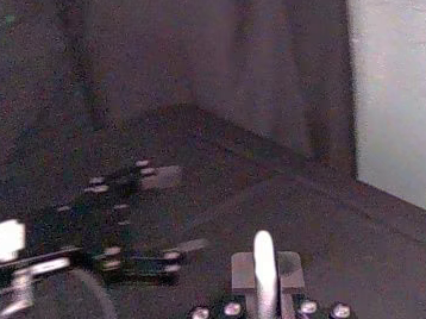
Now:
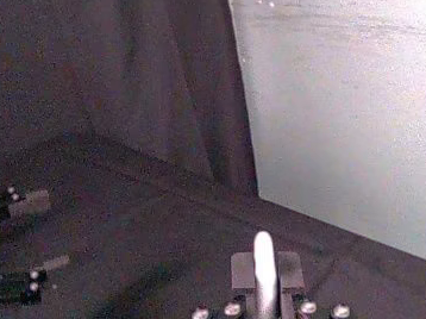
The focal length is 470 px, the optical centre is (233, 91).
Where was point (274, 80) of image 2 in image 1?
[388, 63]
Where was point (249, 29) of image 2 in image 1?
[365, 7]
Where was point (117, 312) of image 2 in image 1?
hidden
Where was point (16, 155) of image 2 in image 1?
[123, 124]
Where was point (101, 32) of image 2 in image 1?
[211, 5]
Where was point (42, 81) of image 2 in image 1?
[151, 52]
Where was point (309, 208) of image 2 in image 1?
[415, 202]
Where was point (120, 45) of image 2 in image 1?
[229, 20]
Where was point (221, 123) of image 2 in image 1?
[327, 105]
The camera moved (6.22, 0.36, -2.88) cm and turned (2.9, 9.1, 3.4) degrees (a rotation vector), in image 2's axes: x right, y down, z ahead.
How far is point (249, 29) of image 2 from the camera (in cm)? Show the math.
Same point in image 1: (365, 7)
Lens distortion: small
Without the rotation = (365, 7) rotated by (-2.9, -9.1, -3.4) degrees = (282, 28)
Parallax in x = 282 - 249 = 33 px
Pixels from centre = 282 - 233 = 49 px
Depth = (focal length * move right - pixels from centre * move ahead) / parallax = (470 * 6.22 - 49 * (-2.88)) / 33 = (2923.4 - (-141.12)) / 33 = 3064.52 / 33 = 92.9 cm
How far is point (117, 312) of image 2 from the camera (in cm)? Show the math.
Same point in image 1: hidden, so can't triangulate
Depth ~ 44.4 cm
